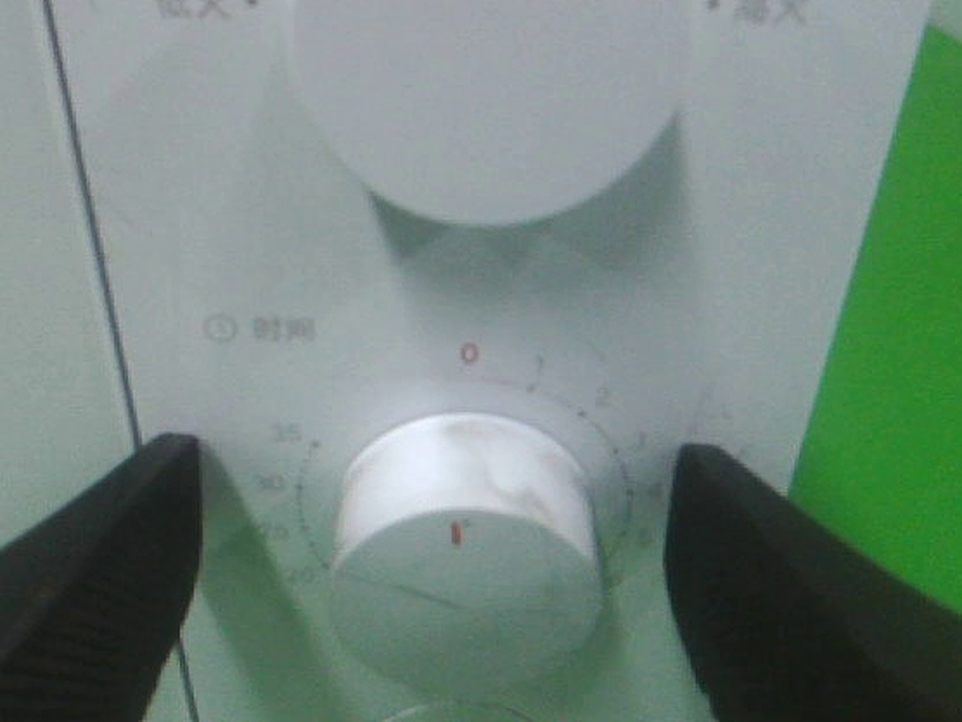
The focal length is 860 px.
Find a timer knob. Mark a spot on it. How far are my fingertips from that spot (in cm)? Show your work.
Where the fingertips would meet: pixel (445, 500), depth ~ 12.0 cm
Timer knob: pixel (471, 542), depth ~ 10.8 cm
Ahead = object depth - fingertip depth = 10.8 - 12.0 = -1.2 cm
Right of the fingertips ~ 0.3 cm
Down from the fingertips ~ 0.2 cm
Distance = sqrt(ahead**2 + right**2 + down**2) = sqrt((-1.2)**2 + 0.3**2 + 0.2**2) = 1.3 cm
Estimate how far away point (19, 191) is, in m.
0.103
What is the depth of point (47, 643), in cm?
7.1
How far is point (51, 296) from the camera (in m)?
0.110
